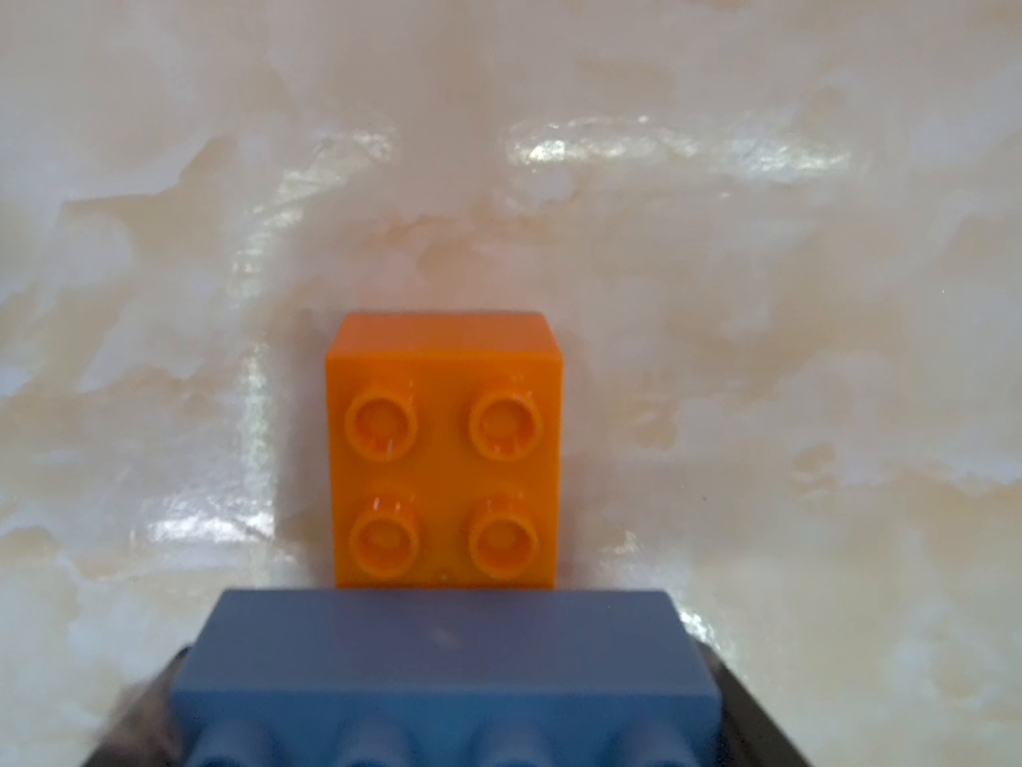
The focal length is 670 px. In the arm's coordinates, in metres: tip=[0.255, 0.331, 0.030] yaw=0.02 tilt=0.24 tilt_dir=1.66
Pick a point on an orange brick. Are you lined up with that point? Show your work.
Orange brick: pixel (441, 385)
Where the gripper would land: (430, 700)
Error right in the picture ≈ 0.001 m
Error up in the picture ≈ 0.042 m
Picture right, in the arm's axes = (cos(yaw), sin(yaw)) = (cos(0.02), sin(0.02)) = (1.000, 0.020)
Picture up, in the arm's axes = (-sin(yaw), cos(yaw)) = (-0.020, 1.000)
Move = error right * picture right + error up * picture up = 0.001 * (1.000, 0.020) + 0.042 * (-0.020, 1.000) = (0.000, 0.042) m
Target = tip + move = (0.255, 0.331) + (0.000, 0.042) = (0.255, 0.373) m
Length of the move = sqrt(0.000^2 + 0.042^2) = 0.042 m
Lined up (within 0.02 m)? 0.042 >= 0.02, so no
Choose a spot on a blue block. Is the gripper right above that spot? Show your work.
Blue block: pixel (454, 756)
Where the gripper would land: (430, 700)
Error right in the picture ≈ 0.002 m
Error up in the picture ≈ 0.008 m (measured in the arm's xy plane; from this camera angle, the point appears below the landing spot)
Picture right, in the arm's axes = (cos(yaw), sin(yaw)) = (cos(0.02), sin(0.02)) = (1.000, 0.020)
Picture up, in the arm's axes = (-sin(yaw), cos(yaw)) = (-0.020, 1.000)
Move = error right * picture right + error up * picture up = 0.002 * (1.000, 0.020) + 0.008 * (-0.020, 1.000) = (0.002, 0.008) m
Target = tip + move = (0.255, 0.331) + (0.002, 0.008) = (0.257, 0.339) m
Length of the move = sqrt(0.002^2 + 0.008^2) = 0.008 m
Lined up (within 0.02 m)? 0.008 < 0.02, so yes
